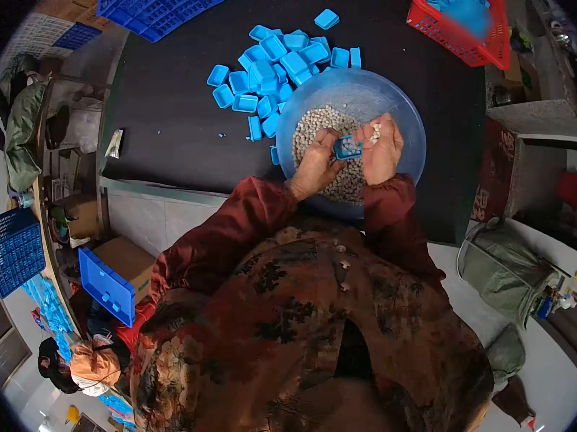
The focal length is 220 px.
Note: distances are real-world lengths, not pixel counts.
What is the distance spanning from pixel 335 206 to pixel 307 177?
5.36 inches

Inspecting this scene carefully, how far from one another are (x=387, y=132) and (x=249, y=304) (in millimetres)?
289

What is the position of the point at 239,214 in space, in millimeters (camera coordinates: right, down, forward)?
(-72, -3, 323)

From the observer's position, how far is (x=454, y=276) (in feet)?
4.022

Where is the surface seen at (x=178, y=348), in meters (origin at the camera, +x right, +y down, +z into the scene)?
(-0.076, 0.089, 0.116)

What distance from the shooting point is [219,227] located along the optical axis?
307 mm

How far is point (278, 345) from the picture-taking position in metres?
0.148

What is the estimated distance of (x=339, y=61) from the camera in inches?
16.13

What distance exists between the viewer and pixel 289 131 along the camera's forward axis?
0.426 metres

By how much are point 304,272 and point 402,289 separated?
0.110 metres

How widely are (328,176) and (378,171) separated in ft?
0.272

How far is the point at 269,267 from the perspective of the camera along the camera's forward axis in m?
0.212

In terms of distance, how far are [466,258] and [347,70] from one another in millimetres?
1520

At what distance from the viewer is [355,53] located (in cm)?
39.1

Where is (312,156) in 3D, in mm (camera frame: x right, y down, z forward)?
(36, -93, 333)

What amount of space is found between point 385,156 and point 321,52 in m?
0.294

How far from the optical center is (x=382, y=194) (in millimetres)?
300

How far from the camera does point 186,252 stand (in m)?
0.268
